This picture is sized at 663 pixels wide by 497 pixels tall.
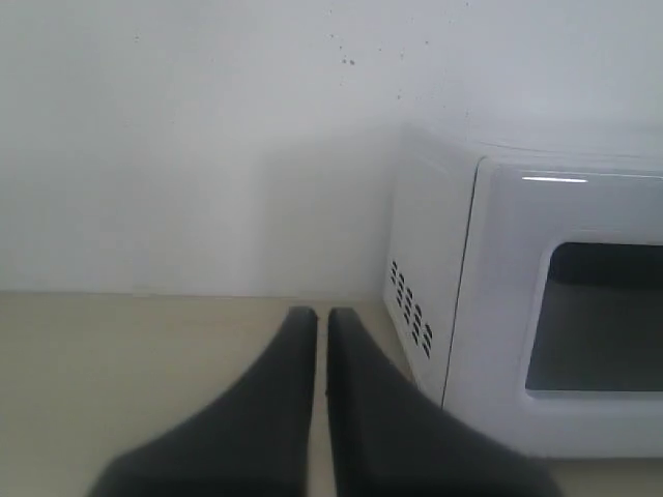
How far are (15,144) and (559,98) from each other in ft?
2.15

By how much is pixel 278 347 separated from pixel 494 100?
59.3cm

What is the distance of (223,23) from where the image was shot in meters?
0.57

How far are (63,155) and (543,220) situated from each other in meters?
0.54

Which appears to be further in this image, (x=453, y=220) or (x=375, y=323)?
(x=375, y=323)

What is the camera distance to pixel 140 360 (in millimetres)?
544

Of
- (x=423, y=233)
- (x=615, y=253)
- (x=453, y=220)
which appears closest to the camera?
(x=615, y=253)

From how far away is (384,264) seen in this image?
0.69 meters

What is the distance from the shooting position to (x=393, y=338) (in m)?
0.62

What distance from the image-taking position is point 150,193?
0.64 meters

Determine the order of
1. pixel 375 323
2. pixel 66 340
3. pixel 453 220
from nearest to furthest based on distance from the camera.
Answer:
pixel 453 220 → pixel 66 340 → pixel 375 323

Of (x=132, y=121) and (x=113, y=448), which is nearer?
(x=113, y=448)

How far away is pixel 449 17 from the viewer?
584 millimetres

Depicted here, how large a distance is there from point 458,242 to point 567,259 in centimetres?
7.7

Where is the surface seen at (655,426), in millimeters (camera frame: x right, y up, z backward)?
(263, -162, -415)

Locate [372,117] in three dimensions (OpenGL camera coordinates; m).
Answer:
(0.052, 0.131, -0.619)

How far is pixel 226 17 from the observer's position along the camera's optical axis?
57.2 cm

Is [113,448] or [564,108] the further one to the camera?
[564,108]

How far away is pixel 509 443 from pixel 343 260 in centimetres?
32.8

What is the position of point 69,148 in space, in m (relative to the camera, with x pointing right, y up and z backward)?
(-0.311, 0.092, -0.616)

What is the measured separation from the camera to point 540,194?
0.34m

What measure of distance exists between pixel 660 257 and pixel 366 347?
0.36 meters

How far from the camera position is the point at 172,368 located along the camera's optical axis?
0.54 metres
